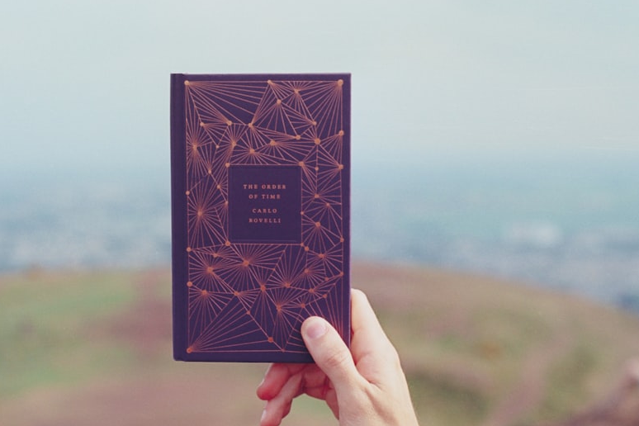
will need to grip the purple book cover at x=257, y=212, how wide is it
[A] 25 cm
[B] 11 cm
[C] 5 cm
B
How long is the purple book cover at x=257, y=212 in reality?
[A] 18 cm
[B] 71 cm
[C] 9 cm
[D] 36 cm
A
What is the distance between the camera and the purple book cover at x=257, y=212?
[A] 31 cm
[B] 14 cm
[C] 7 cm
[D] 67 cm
D
